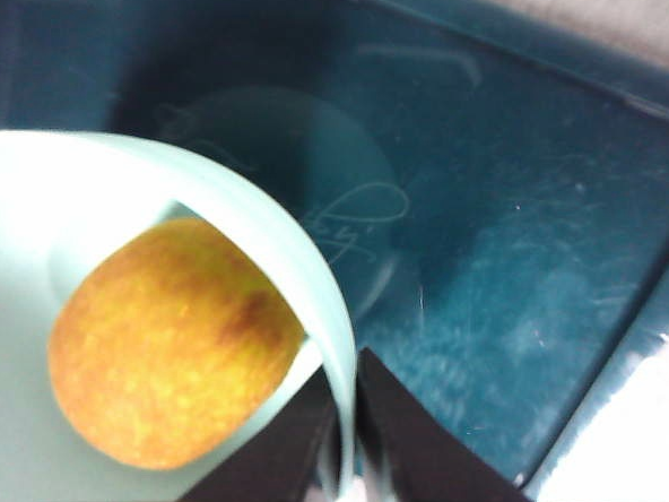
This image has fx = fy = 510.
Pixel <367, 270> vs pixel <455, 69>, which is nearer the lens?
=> pixel <455, 69>
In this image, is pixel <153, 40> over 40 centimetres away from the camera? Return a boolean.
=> false
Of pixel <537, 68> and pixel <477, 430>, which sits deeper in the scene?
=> pixel <477, 430>
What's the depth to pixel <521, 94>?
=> 14.2 centimetres
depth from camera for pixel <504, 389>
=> 17.2 centimetres
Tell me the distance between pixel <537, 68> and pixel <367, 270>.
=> 7.7 centimetres
